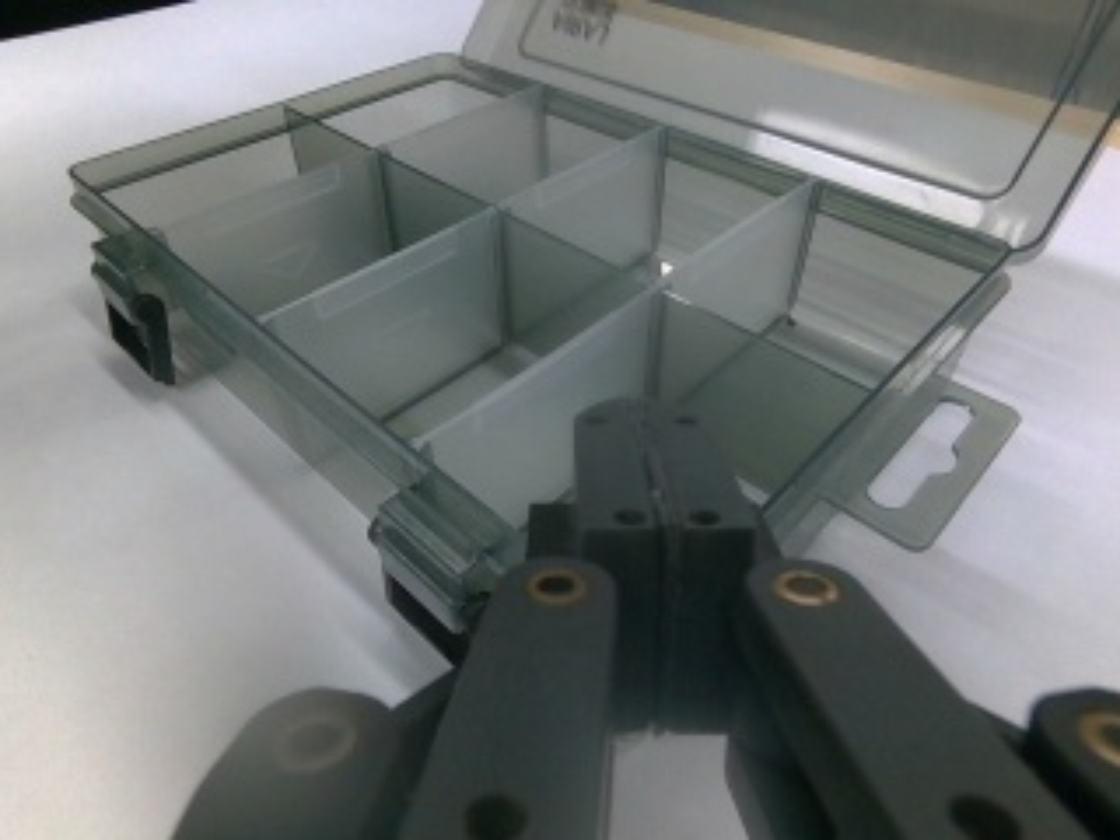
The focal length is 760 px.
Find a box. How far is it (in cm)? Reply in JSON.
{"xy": [687, 201], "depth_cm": 22.0}
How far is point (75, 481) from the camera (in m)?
0.171
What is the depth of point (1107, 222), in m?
0.258
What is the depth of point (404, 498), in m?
0.120
